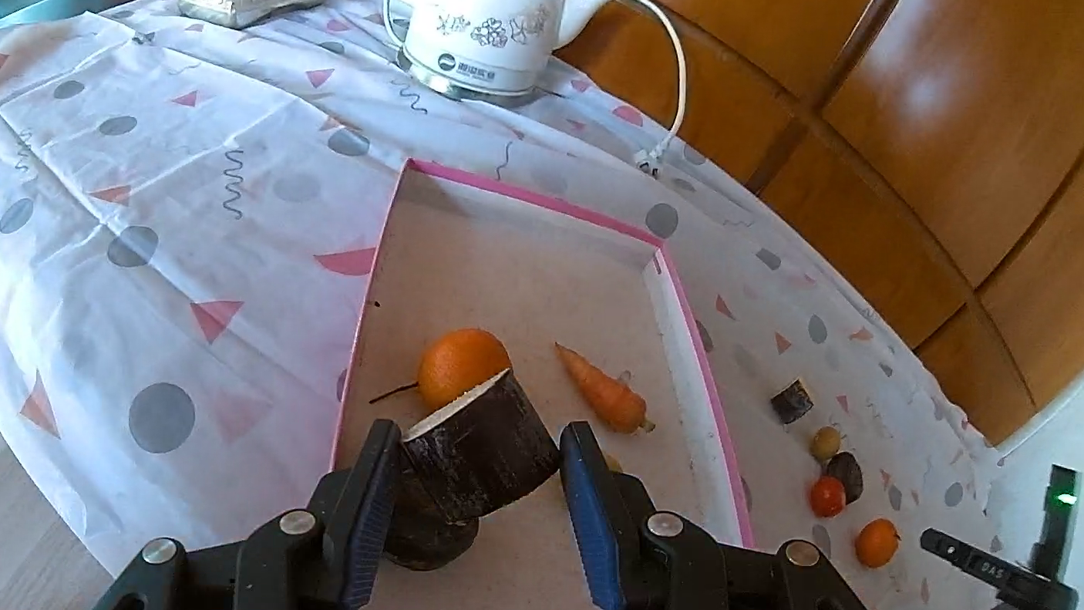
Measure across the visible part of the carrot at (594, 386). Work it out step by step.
Physical span ≈ 5.9 cm
Edge pixels: (558, 356), (647, 430)
Apparent span = √((647 − 558)² + (430 − 356)²) = 116 px
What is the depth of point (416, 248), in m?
0.260
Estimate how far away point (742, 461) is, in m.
0.249
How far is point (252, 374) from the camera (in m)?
0.181
